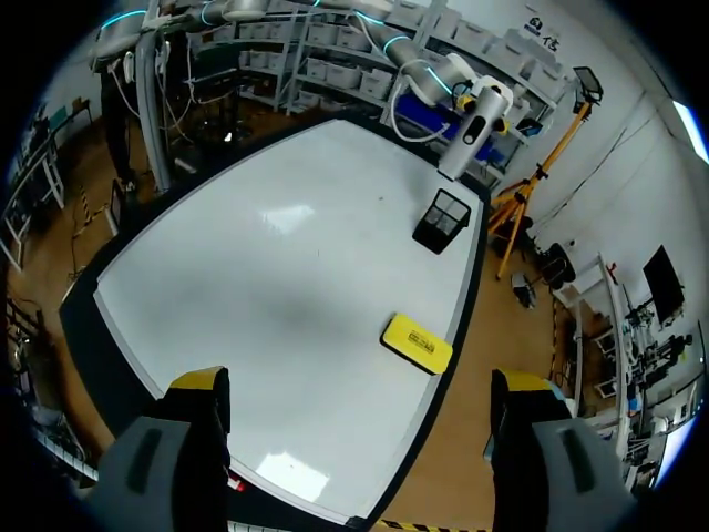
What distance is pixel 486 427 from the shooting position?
1.025m

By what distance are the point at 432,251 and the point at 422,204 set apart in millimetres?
150

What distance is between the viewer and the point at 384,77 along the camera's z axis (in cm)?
150.7

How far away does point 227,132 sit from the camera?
1.594 m

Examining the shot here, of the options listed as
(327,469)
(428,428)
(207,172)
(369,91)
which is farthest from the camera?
(369,91)

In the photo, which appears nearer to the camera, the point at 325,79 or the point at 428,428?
the point at 428,428

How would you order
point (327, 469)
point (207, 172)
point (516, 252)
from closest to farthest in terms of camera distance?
1. point (327, 469)
2. point (207, 172)
3. point (516, 252)

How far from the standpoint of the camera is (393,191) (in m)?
0.544

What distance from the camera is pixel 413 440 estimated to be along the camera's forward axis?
263 millimetres

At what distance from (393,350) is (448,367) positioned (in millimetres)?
102

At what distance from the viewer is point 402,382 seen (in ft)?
1.012

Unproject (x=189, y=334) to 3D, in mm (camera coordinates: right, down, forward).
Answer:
(-239, 88, 256)

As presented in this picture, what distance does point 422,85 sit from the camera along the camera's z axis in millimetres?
470

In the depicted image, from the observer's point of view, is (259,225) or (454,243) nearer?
(259,225)

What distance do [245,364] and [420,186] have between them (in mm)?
576

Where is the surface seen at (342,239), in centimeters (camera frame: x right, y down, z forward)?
(-3.1, -5.7, 41.7)

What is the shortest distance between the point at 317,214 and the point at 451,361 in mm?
361

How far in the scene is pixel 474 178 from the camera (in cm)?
75.8

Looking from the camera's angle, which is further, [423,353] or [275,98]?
[275,98]

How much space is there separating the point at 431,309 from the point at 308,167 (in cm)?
41.4

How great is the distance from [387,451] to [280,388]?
16.9 centimetres

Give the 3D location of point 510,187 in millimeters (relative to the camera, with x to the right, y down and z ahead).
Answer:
(1475, -823, 1852)

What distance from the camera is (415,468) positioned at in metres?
0.839
